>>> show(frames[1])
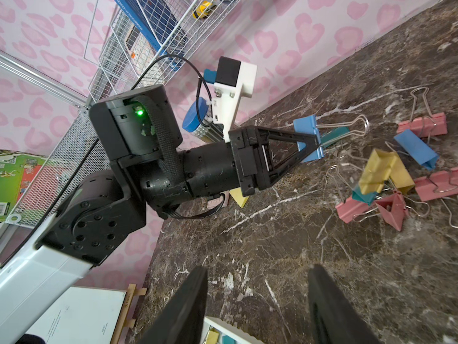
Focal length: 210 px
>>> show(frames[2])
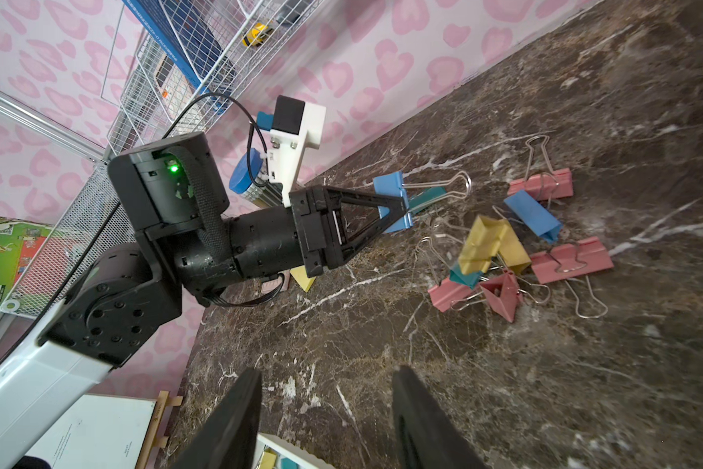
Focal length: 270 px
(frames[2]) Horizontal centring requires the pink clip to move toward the left.
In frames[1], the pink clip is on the right.
